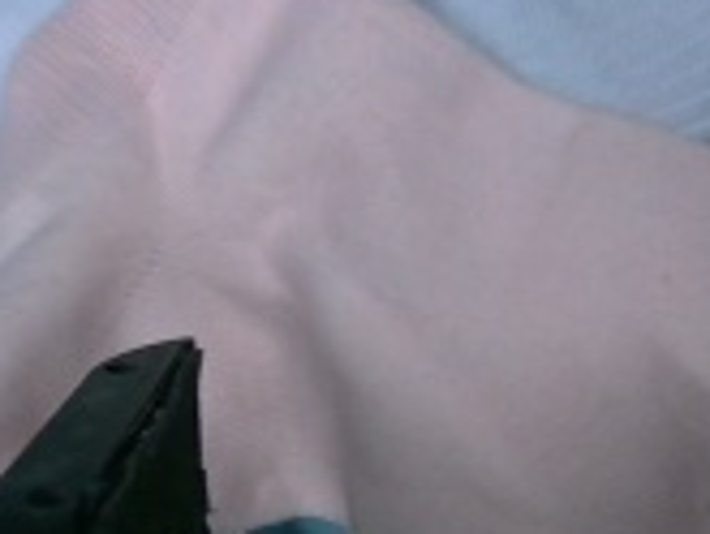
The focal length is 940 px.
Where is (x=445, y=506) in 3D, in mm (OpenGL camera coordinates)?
(11, -29, -112)

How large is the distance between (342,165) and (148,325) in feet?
0.109

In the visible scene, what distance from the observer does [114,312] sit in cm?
12.1

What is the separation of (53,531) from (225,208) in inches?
2.36

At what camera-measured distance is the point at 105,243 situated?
0.385 ft

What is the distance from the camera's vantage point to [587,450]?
0.351 feet

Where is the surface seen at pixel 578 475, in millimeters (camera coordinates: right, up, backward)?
(26, -24, -107)

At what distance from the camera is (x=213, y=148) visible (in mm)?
117

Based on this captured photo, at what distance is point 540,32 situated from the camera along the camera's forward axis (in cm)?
13.7

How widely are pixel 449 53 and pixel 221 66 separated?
0.091ft

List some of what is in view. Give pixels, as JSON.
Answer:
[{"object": "pink sock", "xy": [505, 329]}]

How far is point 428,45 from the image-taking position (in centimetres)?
11.4

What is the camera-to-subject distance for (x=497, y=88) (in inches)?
4.55

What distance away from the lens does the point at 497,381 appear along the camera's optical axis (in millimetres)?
109

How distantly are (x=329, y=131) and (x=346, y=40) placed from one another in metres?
0.011
